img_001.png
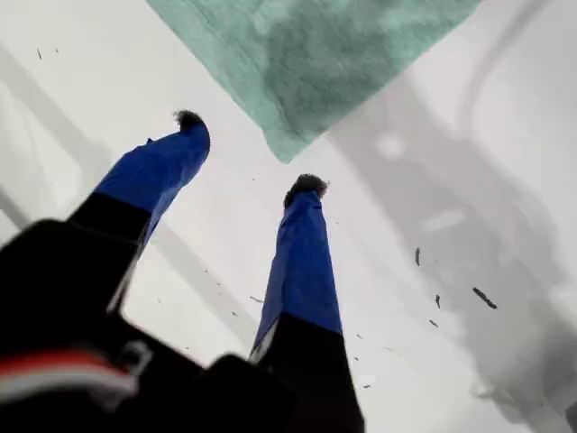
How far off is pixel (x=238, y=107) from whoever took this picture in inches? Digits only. 10.2
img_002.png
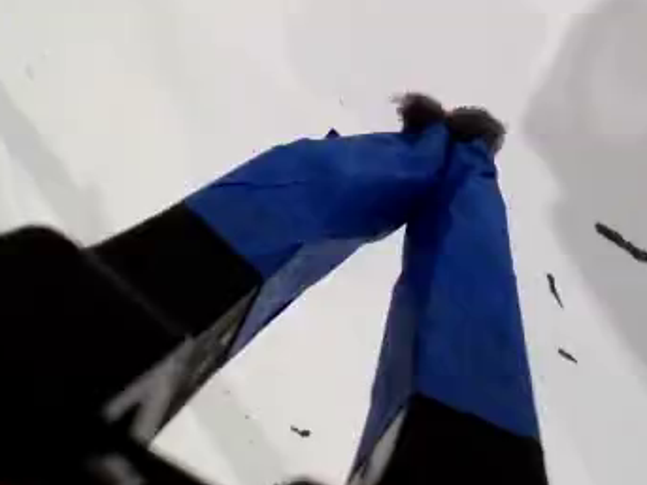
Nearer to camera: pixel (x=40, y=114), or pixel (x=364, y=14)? pixel (x=364, y=14)
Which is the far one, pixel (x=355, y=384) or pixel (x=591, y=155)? pixel (x=355, y=384)
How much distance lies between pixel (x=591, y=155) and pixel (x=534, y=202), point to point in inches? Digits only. 0.8
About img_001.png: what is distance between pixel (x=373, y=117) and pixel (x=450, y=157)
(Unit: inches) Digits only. 1.6
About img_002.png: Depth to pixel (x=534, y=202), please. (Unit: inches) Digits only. 9.0
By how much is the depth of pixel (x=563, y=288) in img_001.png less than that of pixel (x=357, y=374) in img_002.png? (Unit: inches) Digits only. 3.2
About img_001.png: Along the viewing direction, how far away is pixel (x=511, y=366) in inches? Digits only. 10.0
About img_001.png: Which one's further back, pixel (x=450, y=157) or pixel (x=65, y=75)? pixel (x=65, y=75)
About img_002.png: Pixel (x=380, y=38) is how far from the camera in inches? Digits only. 10.4
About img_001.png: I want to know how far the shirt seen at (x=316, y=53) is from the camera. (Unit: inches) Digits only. 8.7
